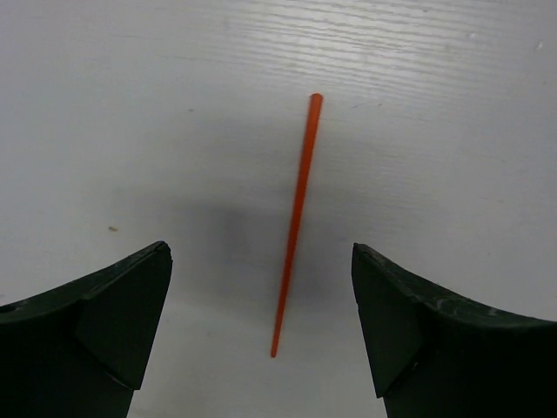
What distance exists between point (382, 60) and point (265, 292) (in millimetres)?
163

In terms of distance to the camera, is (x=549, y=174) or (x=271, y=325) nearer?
(x=549, y=174)

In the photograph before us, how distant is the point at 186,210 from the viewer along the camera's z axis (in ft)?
0.75

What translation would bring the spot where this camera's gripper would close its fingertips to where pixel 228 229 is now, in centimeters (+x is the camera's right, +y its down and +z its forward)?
(-2.4, -0.5, 7.9)

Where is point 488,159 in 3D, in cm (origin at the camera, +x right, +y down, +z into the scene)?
(12.6, -3.1, 19.7)

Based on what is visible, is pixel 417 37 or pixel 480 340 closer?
pixel 480 340

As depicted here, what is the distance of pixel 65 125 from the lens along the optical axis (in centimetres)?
21.8

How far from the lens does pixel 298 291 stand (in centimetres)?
23.8

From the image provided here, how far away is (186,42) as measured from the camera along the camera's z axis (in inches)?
7.65

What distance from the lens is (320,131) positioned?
0.662 feet

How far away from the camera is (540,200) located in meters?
0.20

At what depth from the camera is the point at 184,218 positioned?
0.753ft

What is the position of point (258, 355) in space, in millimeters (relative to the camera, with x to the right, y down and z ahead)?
(-11, 109, 260)

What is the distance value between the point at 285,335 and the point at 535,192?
0.18 meters

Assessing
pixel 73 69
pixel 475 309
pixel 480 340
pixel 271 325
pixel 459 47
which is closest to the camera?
pixel 480 340

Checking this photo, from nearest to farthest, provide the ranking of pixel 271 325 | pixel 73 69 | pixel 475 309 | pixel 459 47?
pixel 475 309 → pixel 459 47 → pixel 73 69 → pixel 271 325

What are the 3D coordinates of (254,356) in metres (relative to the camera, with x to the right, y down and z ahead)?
(-0.013, 0.110, 0.260)

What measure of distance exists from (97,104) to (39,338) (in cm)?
18.3

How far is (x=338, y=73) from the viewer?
0.19 meters

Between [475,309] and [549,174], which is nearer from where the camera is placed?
[475,309]

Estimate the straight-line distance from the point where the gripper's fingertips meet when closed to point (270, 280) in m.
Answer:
0.09

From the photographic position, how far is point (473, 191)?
0.667 feet

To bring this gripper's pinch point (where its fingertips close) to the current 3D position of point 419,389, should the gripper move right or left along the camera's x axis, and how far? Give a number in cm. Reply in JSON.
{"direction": "right", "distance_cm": 4.0}

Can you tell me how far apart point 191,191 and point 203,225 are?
0.02m

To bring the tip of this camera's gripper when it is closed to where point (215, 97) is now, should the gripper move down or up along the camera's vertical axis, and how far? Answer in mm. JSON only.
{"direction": "up", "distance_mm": 85}

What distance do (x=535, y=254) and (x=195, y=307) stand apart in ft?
0.75
